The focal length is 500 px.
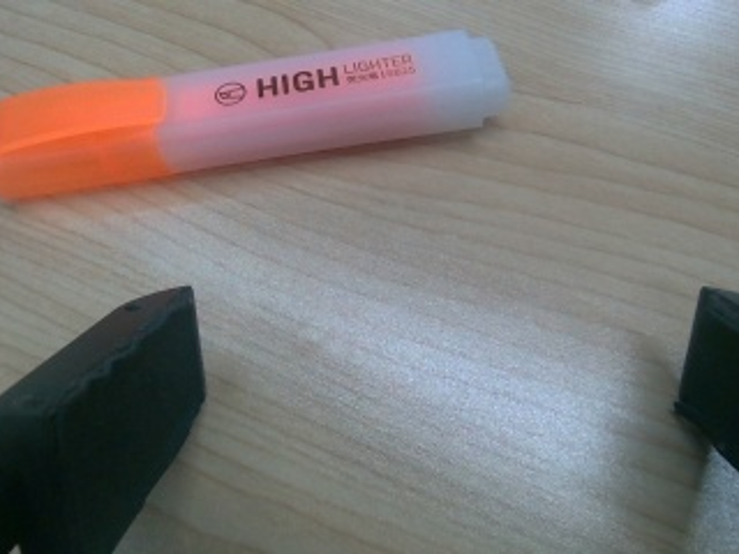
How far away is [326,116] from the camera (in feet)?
0.375

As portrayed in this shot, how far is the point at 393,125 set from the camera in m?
0.117

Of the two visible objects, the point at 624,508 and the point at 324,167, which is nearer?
the point at 624,508

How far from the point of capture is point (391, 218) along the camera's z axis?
0.116m

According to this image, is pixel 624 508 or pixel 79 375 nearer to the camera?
pixel 79 375

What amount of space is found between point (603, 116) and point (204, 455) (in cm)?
12.2

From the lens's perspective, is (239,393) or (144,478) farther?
(239,393)

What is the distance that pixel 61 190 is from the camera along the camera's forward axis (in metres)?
0.119

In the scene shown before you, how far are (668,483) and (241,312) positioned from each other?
0.292 feet

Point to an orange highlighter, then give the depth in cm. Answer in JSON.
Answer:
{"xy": [243, 109], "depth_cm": 11.5}

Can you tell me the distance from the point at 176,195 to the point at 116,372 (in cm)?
6.7

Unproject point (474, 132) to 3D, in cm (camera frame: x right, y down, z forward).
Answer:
(2.7, -3.7, 12.6)

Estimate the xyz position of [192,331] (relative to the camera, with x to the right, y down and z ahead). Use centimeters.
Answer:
(-2.8, 0.9, 8.3)

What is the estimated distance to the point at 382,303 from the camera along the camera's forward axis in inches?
4.19

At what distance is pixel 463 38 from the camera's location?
12.2 cm

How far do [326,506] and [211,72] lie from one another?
0.100 metres

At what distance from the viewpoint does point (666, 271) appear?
0.106 meters

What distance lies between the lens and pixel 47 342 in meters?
0.106
